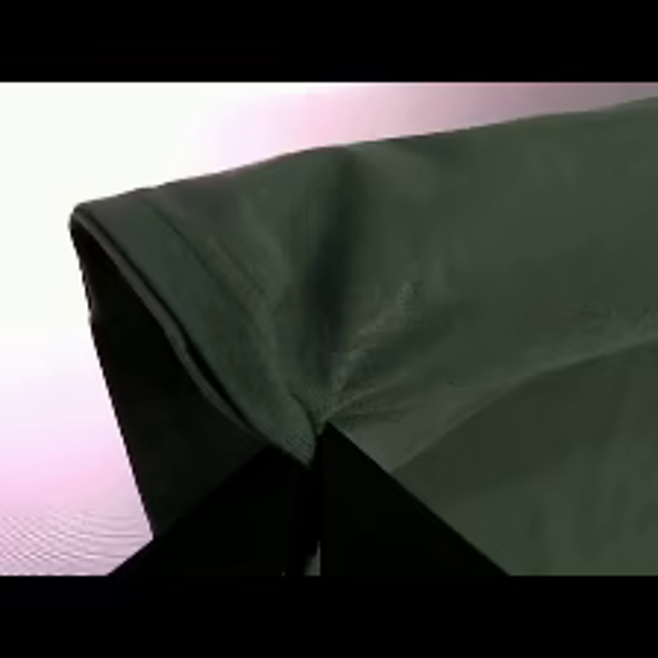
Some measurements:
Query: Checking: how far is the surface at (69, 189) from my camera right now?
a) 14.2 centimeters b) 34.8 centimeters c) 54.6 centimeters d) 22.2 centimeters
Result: d
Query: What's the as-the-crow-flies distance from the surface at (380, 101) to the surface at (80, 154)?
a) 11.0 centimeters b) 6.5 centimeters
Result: a
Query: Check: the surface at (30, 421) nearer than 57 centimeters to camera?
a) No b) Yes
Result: b
